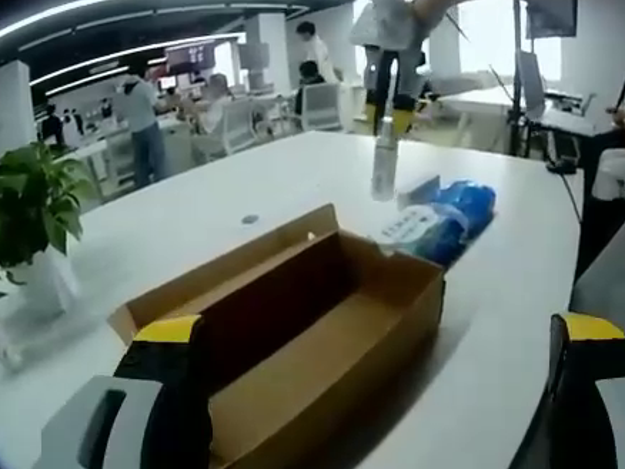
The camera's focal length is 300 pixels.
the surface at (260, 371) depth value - 12.5 inches
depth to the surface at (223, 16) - 202.6 inches
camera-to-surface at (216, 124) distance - 107.2 inches
